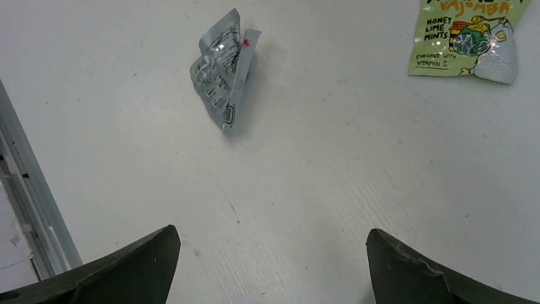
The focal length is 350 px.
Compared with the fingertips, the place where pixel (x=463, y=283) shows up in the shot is lower.
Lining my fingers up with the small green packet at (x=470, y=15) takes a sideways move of 16.1 cm to the right.
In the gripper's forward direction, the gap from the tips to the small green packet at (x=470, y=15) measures 22.6 cm.
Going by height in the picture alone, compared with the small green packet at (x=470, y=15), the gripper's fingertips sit lower.
